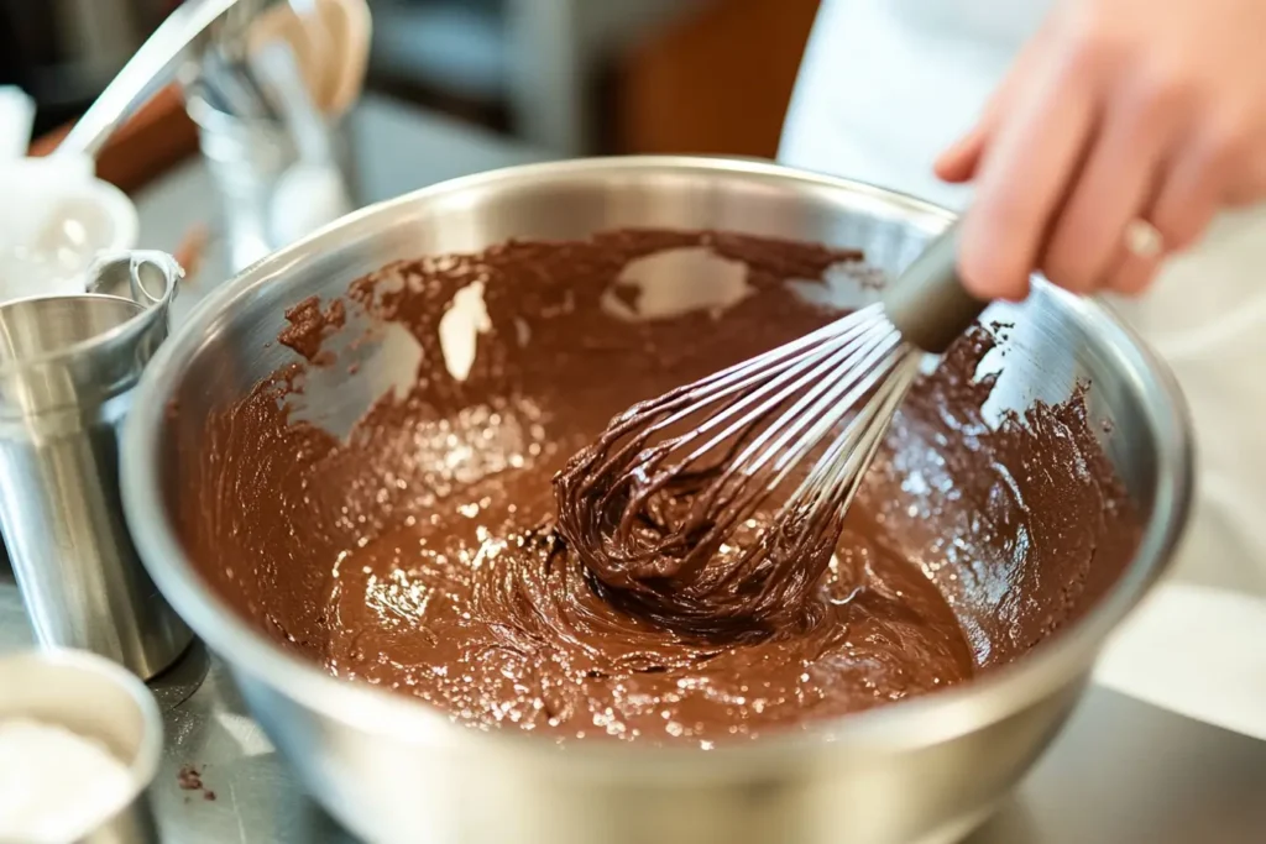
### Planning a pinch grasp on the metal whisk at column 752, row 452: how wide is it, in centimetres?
7.2 centimetres

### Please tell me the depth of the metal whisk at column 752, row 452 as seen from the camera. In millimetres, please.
614 millimetres

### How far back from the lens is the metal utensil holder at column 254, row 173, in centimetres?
78.1 centimetres

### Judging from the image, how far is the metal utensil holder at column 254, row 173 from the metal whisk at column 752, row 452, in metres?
0.281 metres

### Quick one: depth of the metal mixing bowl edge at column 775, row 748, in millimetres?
451 millimetres

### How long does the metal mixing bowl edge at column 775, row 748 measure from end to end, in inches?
10.3 inches

